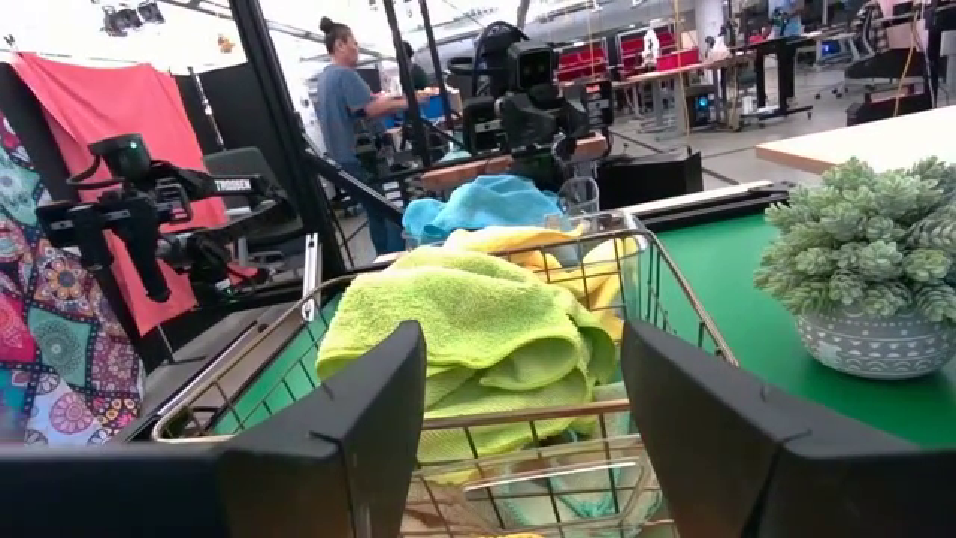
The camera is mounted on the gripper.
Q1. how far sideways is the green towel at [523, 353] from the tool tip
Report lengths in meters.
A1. right: 0.018

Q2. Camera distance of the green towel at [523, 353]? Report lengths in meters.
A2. 0.296

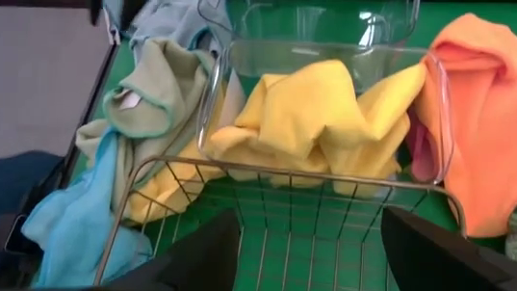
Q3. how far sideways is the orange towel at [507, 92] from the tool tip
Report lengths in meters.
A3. right: 0.255

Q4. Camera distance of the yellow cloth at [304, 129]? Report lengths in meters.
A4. 0.287

